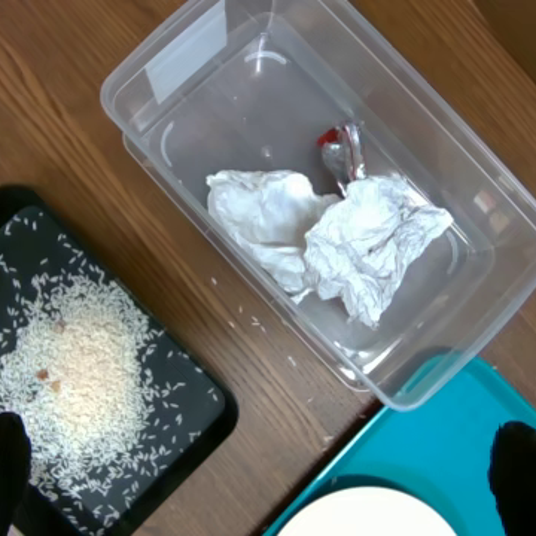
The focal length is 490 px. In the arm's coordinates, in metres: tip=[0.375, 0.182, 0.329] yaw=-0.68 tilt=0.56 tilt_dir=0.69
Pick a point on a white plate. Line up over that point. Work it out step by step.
White plate: pixel (361, 511)
Going straight down, the gripper lands at: (214, 340)
Offset right in the picture ≈ 0.128 m
Offset up in the picture ≈ -0.145 m
Picture right, in the arm's axes = (cos(yaw), sin(yaw)) = (cos(-0.68), sin(-0.68)) = (0.778, -0.629)
Picture up, in the arm's axes = (-sin(yaw), cos(yaw)) = (0.629, 0.778)
Move = offset right · picture right + offset up · picture up = 0.128 · (0.778, -0.629) + (-0.145) · (0.629, 0.778) = (0.008, -0.193) m
Target = tip + move = (0.375, 0.182) + (0.008, -0.193) = (0.383, -0.011) m
Distance to move = √(0.008² + (-0.193)²) = 0.193 m
Already lined up (within 0.02 m)? 0.193 ≥ 0.02, so no
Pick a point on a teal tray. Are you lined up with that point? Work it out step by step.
Teal tray: pixel (417, 453)
Going straight down, the gripper lands at: (214, 340)
Offset right in the picture ≈ 0.183 m
Offset up in the picture ≈ -0.101 m
Picture right, in the arm's axes = (cos(yaw), sin(yaw)) = (cos(-0.68), sin(-0.68)) = (0.778, -0.629)
Picture up, in the arm's axes = (-sin(yaw), cos(yaw)) = (0.629, 0.778)
Move = offset right · picture right + offset up · picture up = 0.183 · (0.778, -0.629) + (-0.101) · (0.629, 0.778) = (0.079, -0.194) m
Target = tip + move = (0.375, 0.182) + (0.079, -0.194) = (0.454, -0.012) m
Distance to move = √(0.079² + (-0.194)²) = 0.209 m
Lined up (within 0.02 m)? 0.209 ≥ 0.02, so no
